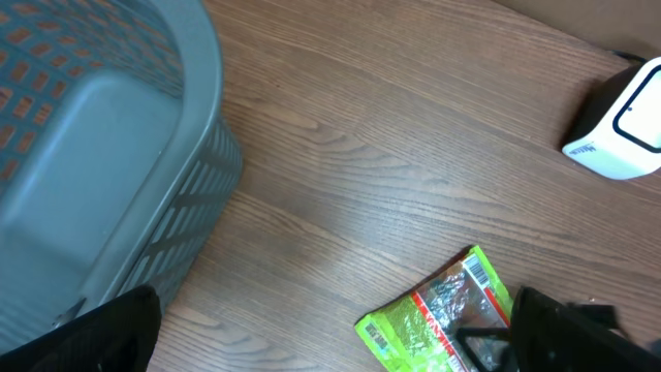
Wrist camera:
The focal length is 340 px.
lens-to-white box-shaped scanner seen at (625,118) distance:
38 centimeters
lens-to-spot at pixel (45,226) distance:
42 centimeters
lens-to-spot at pixel (634,91) distance:
38 centimeters
lens-to-spot at pixel (631,267) distance:
44 centimeters
lens-to-spot at pixel (584,97) distance:
45 centimeters
